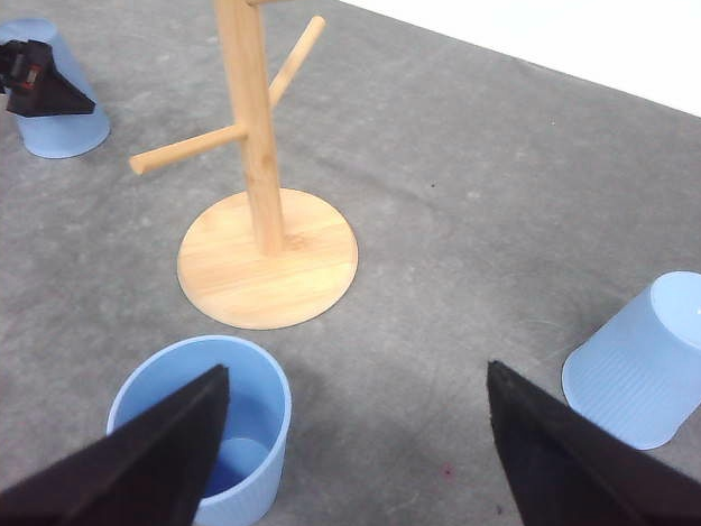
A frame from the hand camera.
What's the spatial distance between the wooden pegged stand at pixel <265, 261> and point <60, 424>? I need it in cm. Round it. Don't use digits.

Eighteen centimetres

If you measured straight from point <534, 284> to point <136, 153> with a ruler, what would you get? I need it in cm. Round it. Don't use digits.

Forty-one centimetres

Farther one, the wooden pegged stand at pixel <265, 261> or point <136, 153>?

Point <136, 153>

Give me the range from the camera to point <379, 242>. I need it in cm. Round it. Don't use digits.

Forty-six centimetres

